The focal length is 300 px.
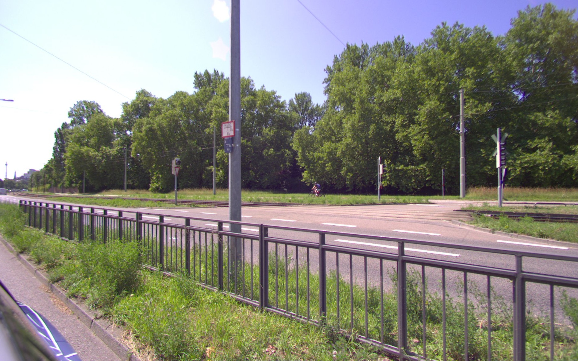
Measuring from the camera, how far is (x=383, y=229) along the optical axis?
10.4 metres

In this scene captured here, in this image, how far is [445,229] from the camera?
34.0ft

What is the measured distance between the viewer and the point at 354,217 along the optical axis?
1400cm

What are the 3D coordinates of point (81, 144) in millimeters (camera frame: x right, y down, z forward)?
(-50477, -8370, 74525)

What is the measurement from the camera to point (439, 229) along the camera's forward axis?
10503 millimetres

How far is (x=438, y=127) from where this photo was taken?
3496 cm

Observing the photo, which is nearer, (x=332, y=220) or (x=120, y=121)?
(x=332, y=220)

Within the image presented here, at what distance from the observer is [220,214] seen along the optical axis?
56.7ft

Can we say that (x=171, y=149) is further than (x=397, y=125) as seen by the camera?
Yes

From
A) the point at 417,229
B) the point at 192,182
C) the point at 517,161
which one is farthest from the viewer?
the point at 192,182

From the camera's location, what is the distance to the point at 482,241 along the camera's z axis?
27.5ft

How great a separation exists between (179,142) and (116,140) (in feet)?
87.9

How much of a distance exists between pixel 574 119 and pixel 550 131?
2.50 m

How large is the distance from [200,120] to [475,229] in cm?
6461

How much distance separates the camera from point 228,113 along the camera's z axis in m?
3.93

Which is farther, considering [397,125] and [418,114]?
[397,125]

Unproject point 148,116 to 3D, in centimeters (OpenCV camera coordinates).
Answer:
(-2976, -1333, 6576)

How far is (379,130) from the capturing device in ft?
133

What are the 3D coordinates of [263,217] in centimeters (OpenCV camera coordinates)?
(-106, 184, 1509)

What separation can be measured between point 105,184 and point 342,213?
76.7 meters

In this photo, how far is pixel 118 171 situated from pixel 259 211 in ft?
223

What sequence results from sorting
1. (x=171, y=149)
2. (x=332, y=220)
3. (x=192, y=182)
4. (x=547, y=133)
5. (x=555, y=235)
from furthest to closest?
(x=192, y=182), (x=171, y=149), (x=547, y=133), (x=332, y=220), (x=555, y=235)

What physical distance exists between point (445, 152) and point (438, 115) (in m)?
4.18
